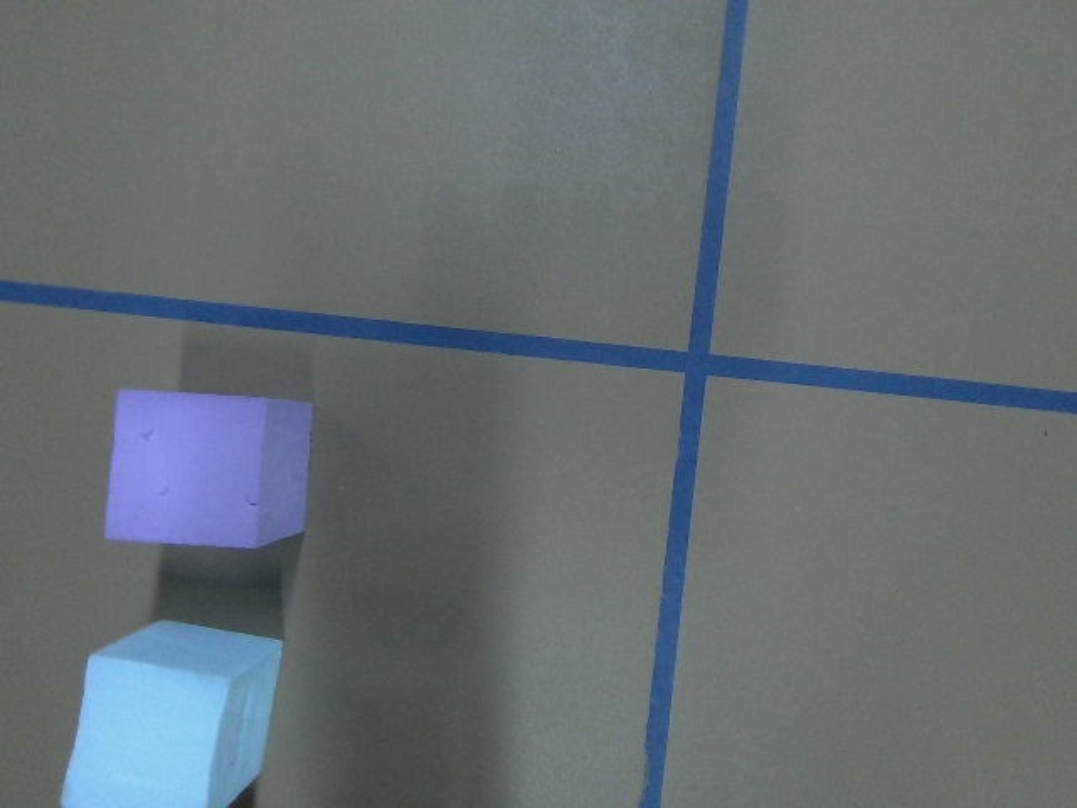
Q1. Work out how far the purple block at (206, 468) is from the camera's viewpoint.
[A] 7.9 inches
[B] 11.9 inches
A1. B

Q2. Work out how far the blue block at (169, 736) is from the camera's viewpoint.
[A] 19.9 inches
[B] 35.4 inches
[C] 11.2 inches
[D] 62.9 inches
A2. C

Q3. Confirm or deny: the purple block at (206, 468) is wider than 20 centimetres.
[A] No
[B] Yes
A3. A

